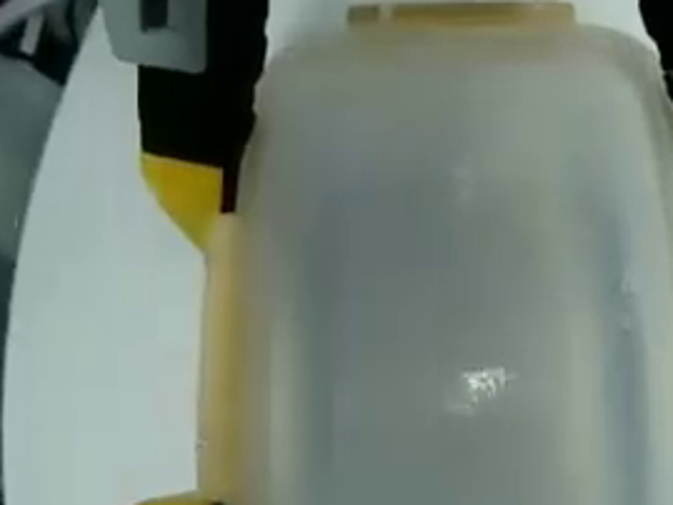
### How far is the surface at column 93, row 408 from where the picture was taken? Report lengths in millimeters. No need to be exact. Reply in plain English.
That's 192 mm.

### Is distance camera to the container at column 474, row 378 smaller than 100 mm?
no

